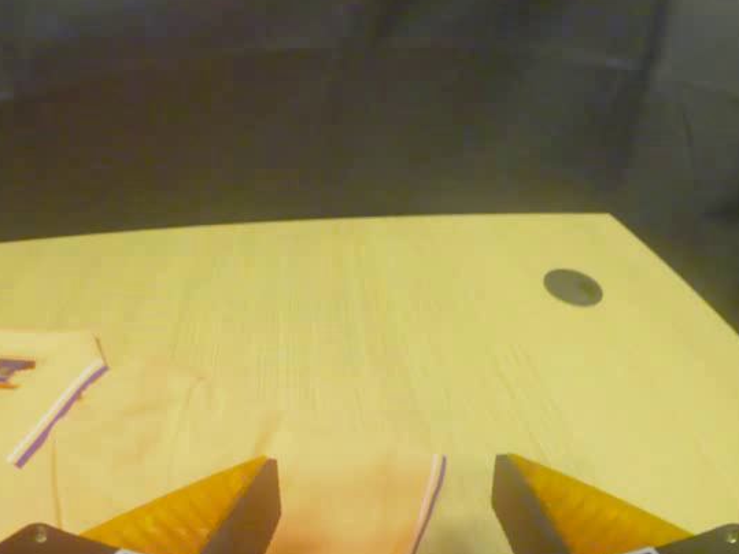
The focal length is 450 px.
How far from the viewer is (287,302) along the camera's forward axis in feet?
1.047

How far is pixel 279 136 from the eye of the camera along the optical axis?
0.377 meters

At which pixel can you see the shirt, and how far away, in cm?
(58, 460), 17.8 cm

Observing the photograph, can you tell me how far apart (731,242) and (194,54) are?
2.263 ft

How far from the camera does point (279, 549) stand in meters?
0.165

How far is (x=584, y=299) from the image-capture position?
0.328 m

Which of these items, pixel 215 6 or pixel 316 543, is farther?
pixel 215 6

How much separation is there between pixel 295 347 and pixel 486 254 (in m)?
0.199

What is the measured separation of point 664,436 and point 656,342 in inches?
3.92

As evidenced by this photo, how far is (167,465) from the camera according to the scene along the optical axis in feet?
0.648

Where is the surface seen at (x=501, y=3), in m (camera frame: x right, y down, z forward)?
(0.118, -0.287, 0.317)

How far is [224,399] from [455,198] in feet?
1.057

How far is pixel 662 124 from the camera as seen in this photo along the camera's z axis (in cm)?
38.5

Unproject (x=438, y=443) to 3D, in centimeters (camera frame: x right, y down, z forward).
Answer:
(3.6, 10.3, 22.0)

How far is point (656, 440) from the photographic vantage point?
0.689 feet

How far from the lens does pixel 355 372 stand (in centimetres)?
26.4

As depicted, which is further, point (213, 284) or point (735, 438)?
point (213, 284)

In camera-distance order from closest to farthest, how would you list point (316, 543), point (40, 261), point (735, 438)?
point (316, 543) < point (735, 438) < point (40, 261)
